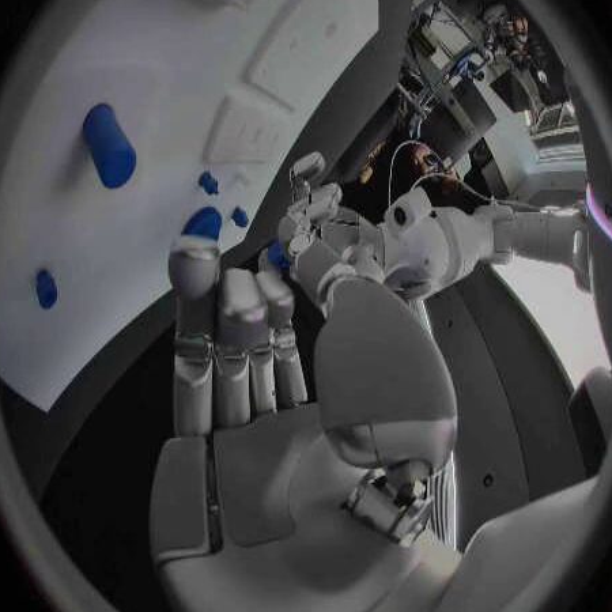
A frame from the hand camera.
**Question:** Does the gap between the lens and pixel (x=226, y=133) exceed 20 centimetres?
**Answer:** No

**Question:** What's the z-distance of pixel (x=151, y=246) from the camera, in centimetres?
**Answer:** It's roughly 14.1 centimetres from the lens.

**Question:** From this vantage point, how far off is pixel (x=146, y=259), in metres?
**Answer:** It's roughly 0.142 metres from the lens.

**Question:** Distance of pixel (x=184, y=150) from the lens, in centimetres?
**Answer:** 10.6 centimetres.

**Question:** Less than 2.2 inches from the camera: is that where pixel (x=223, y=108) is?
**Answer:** No

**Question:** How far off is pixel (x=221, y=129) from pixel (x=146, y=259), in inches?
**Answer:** Best guess: 4.9 inches.

